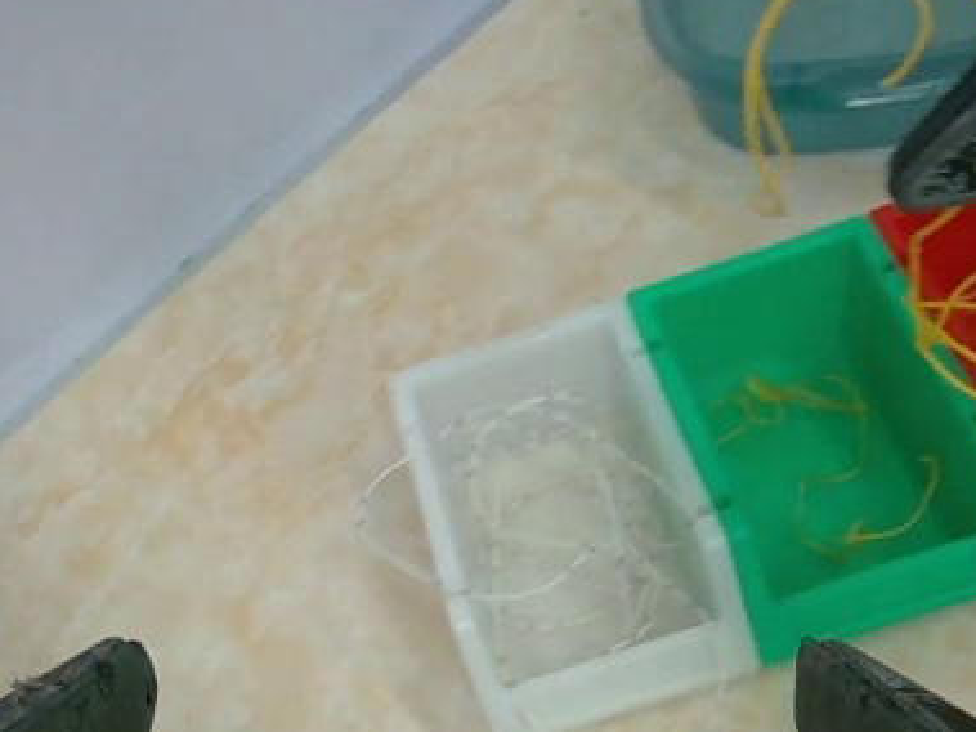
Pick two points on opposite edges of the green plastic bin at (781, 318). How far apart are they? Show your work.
Real span ≈ 18.2 cm
Opposite edges: (771, 249), (908, 616)
Apparent span = √((908 − 771)² + (616 − 249)²) = 392 px
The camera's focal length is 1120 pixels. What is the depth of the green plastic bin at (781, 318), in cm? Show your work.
Distance = focal length × real span / apparent span = 1120 × 18.2 / 392 = 52.0 cm
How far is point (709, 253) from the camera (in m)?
0.633
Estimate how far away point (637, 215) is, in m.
0.659
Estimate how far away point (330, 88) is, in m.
0.748
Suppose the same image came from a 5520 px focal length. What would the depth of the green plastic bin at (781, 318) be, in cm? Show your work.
Distance = focal length × real span / apparent span = 5520 × 18.2 / 392 = 256.3 cm
